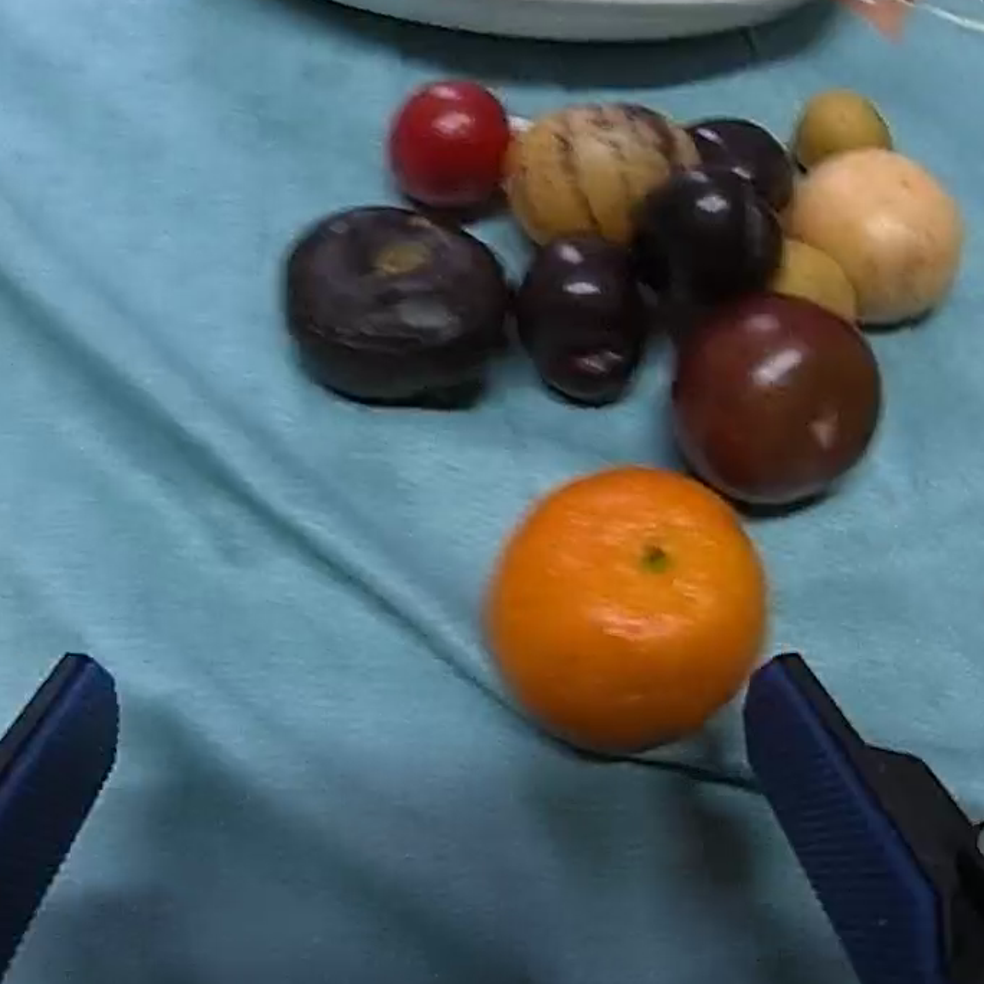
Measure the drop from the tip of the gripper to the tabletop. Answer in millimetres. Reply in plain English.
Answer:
I'd estimate 17 millimetres.
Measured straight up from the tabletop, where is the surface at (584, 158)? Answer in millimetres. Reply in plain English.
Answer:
Its height is 29 millimetres.
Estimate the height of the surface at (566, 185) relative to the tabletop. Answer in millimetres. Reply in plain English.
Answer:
It's 24 millimetres up.
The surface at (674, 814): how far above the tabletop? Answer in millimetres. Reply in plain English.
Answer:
Its height is 0 millimetres.
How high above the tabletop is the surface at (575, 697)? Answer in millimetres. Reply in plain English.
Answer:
It's 21 millimetres up.
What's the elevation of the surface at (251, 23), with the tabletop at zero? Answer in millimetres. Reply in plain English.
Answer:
Its height is 0 millimetres.
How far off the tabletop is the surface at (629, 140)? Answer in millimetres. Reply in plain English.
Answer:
Its height is 32 millimetres.
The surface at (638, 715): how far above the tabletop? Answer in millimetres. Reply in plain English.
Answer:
Its height is 21 millimetres.
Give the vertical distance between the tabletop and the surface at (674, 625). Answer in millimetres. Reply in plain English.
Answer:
It's 31 millimetres up.
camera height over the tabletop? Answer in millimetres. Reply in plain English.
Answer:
The camera is at 146 millimetres.
